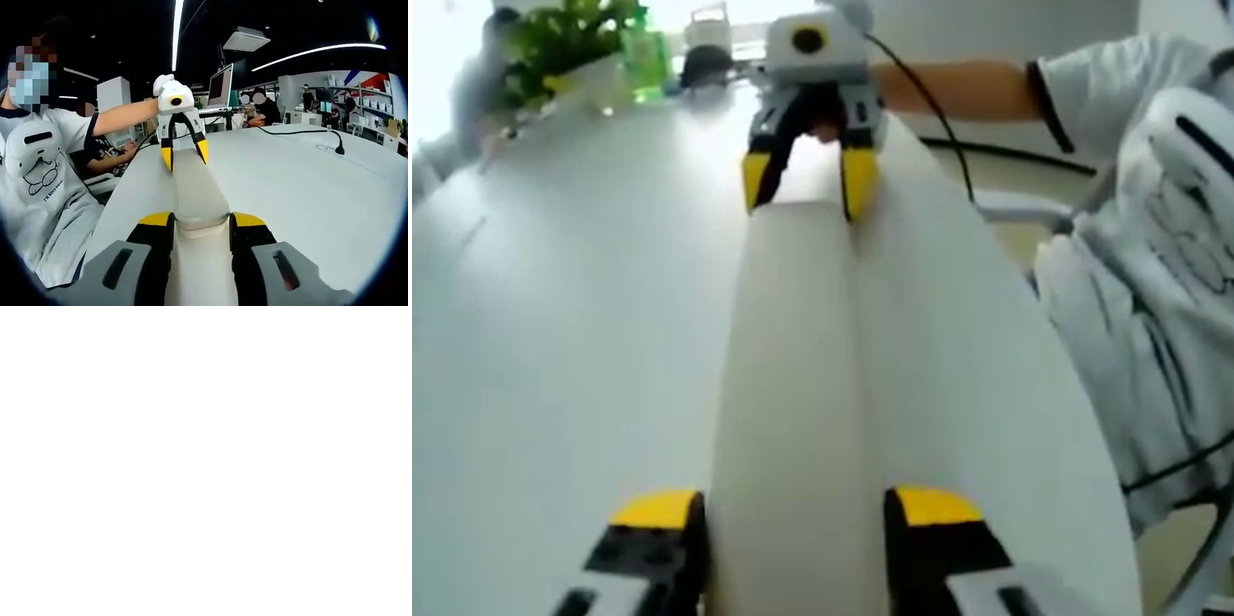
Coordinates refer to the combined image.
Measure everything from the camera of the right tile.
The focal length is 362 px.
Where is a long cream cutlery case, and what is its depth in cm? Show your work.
Position in the image: (797, 442)
Opposite edges: (714, 453), (868, 453)
Size in the image = 868 - 714 = 154 px
Real size ≈ 5.0 cm
Distance from the camera = focal length × real size / size in the image = 362 × 5.0 / 154 = 11.8 cm
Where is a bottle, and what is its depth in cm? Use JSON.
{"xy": [645, 62], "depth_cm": 55.3}
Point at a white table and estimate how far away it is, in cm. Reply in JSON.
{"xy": [547, 373], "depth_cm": 17.4}
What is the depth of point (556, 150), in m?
0.47
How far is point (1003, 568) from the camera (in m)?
0.06
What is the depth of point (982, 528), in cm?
7.9
